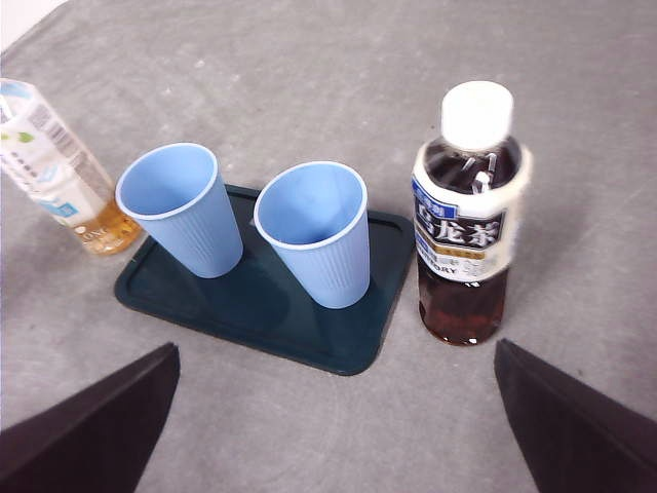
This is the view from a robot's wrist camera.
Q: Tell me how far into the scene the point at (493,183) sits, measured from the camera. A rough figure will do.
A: 9 inches
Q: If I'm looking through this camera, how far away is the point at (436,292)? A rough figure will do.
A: 12 inches
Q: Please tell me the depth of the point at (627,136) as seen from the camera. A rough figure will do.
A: 18 inches
